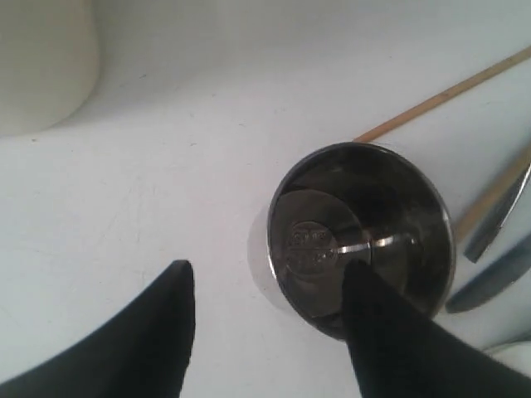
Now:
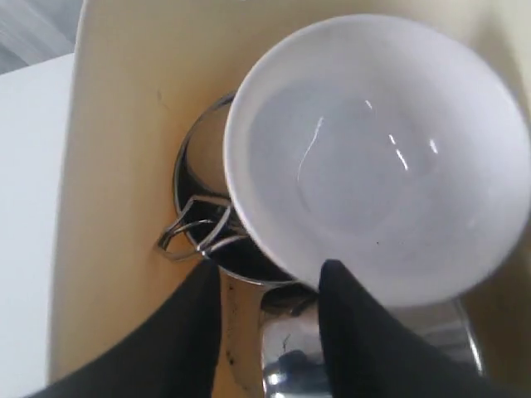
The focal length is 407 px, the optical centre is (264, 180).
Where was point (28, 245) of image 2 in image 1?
out of view
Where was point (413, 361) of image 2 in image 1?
on the gripper
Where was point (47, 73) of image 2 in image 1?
out of view
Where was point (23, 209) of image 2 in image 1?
out of view
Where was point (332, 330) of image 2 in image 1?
on the gripper
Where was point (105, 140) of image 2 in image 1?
out of view
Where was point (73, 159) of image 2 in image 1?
out of view
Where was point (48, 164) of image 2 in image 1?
out of view
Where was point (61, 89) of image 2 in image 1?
out of view
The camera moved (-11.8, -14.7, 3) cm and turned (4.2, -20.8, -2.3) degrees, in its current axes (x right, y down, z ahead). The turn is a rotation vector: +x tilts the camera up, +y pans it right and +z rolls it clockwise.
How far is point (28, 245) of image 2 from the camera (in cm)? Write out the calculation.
Same point in image 1: out of view, so can't triangulate
Depth by eye ≈ 31.5 cm
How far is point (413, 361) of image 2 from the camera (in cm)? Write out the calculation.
Same point in image 1: it moves with the camera, so can't triangulate
Depth by eye ≈ 6.9 cm
